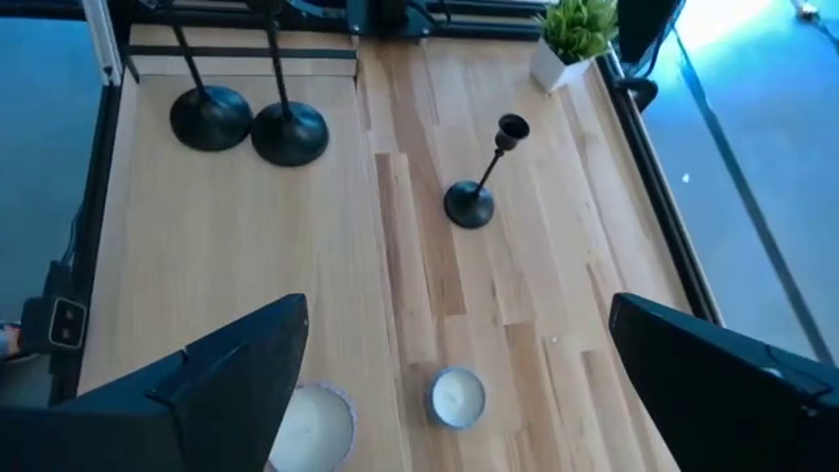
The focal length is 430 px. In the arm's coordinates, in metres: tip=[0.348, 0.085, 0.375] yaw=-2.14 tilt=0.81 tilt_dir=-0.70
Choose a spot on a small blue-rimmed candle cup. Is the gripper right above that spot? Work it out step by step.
Small blue-rimmed candle cup: pixel (455, 392)
Going straight down, the gripper lands at: (398, 392)
Offset right in the picture: about 0.070 m
Offset up in the picture: about 0.011 m
Picture right, in the arm's axes = (cos(yaw), sin(yaw)) = (cos(-2.14), sin(-2.14)) = (-0.539, -0.842)
Picture up, in the arm's axes = (-sin(yaw), cos(yaw)) = (0.842, -0.539)
Move = offset right * picture right + offset up * picture up = 0.070 * (-0.539, -0.842) + 0.011 * (0.842, -0.539) = (-0.028, -0.065) m
Goal = tip + move = (0.348, 0.085) + (-0.028, -0.065) = (0.320, 0.020) m
Length of the move = sqrt((-0.028)^2 + (-0.065)^2) = 0.071 m
Lined up (within 0.02 m)? 0.071 >= 0.02, so no
